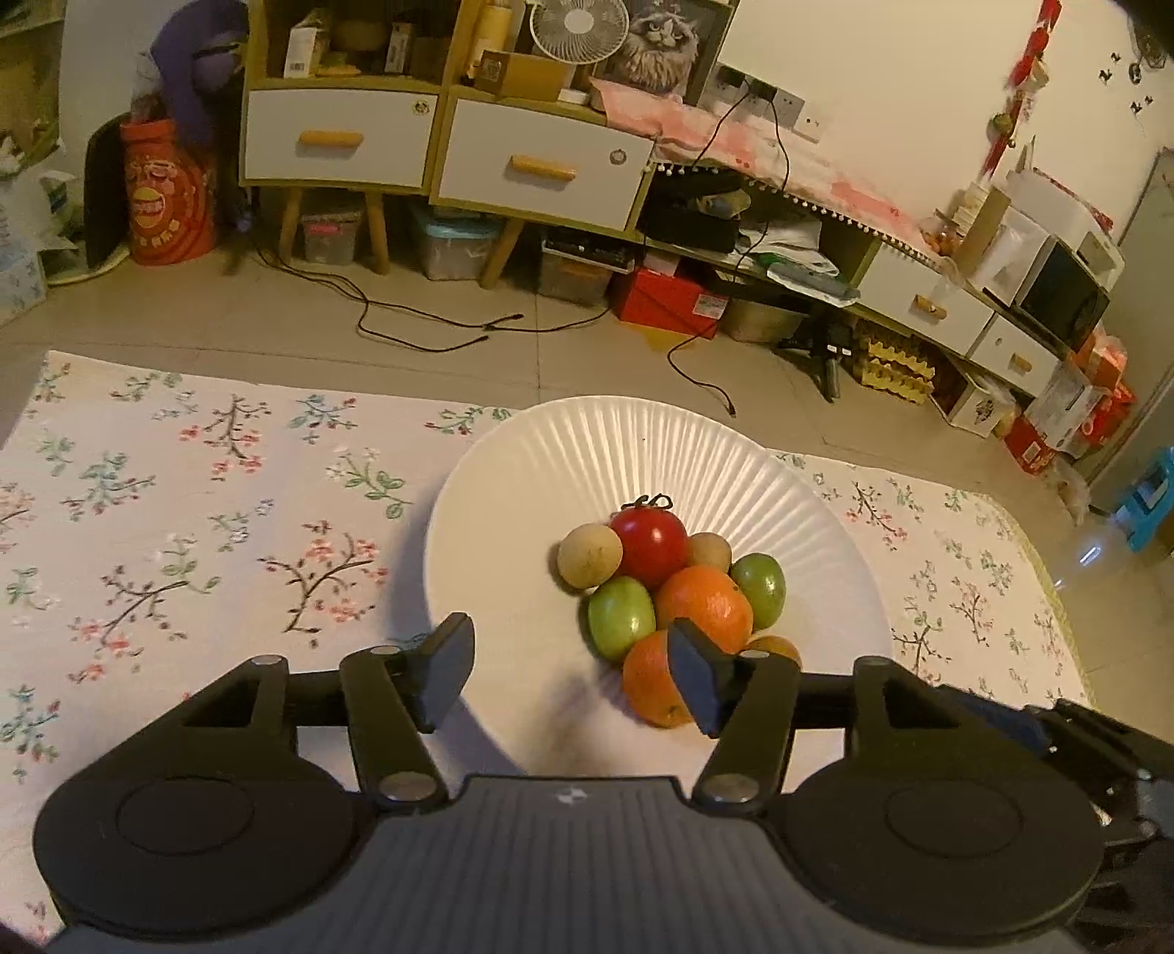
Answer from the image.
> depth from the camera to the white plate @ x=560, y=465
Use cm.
24.5 cm
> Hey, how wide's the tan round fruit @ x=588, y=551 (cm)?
2.8 cm
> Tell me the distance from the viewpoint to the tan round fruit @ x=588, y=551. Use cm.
21.1 cm
